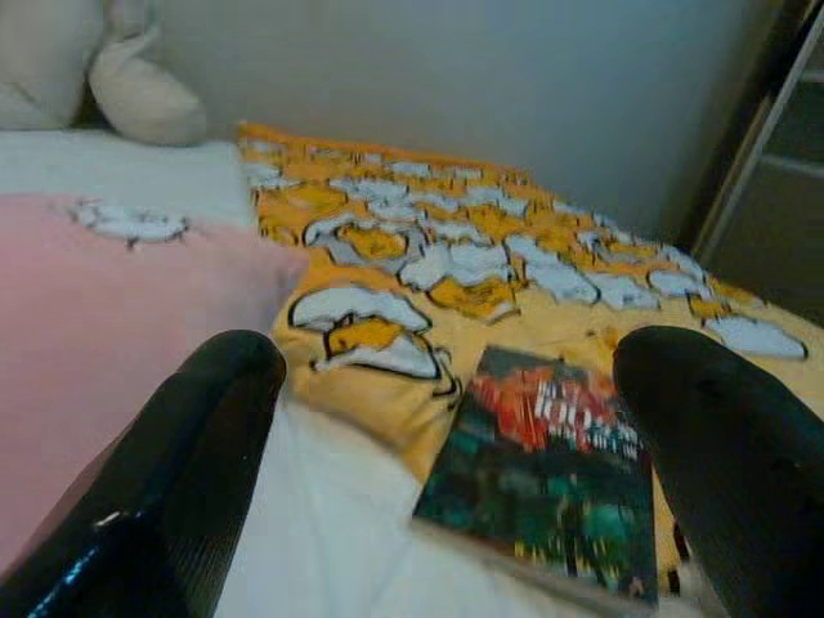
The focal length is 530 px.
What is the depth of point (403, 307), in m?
0.54
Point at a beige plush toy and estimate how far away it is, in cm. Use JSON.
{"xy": [56, 41], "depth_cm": 90.0}
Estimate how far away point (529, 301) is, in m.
0.62
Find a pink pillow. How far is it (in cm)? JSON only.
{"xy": [112, 295], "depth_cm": 25.3}
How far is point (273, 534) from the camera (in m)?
0.30
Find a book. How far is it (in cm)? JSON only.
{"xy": [538, 483], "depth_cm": 33.7}
